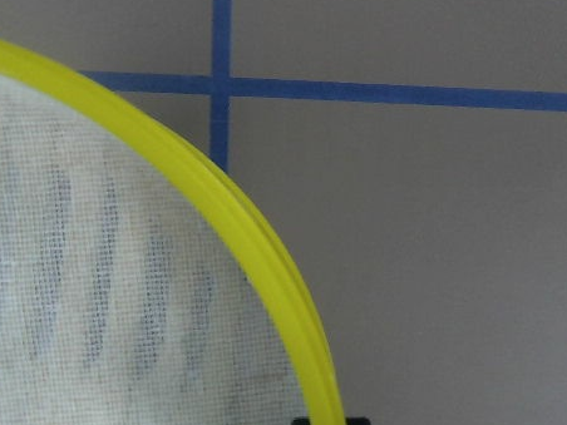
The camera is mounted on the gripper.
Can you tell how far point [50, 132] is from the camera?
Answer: ~226 mm
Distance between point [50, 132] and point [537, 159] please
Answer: ~243 mm
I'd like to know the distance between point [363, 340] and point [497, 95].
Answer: ~151 mm
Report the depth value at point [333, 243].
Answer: ~312 mm
